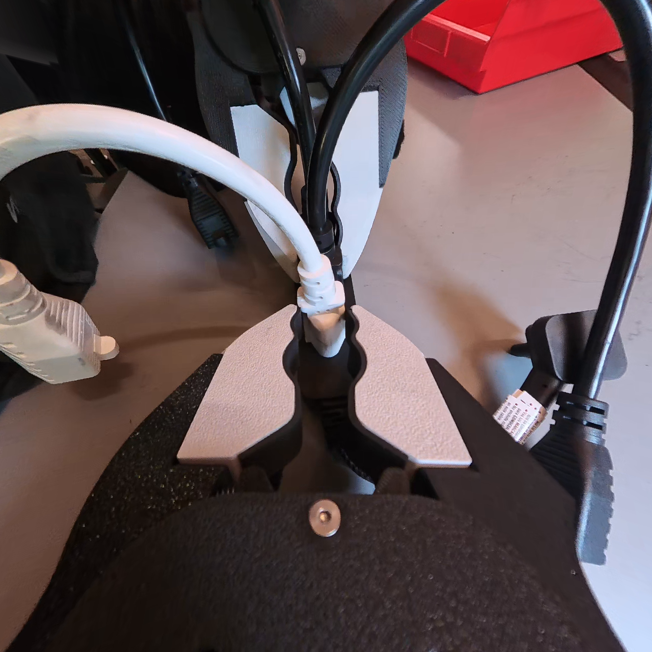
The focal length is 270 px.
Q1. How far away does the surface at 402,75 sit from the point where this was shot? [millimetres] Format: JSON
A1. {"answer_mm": 123}

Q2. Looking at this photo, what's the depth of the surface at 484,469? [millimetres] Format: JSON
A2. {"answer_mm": 61}

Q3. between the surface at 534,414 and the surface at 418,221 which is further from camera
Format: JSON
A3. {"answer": "surface at 418,221"}

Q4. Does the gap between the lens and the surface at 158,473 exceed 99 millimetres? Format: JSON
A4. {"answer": false}

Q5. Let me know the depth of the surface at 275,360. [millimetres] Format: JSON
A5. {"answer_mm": 92}

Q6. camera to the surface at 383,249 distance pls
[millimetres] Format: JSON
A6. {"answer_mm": 224}

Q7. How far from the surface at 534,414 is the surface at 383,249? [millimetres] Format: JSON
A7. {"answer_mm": 150}

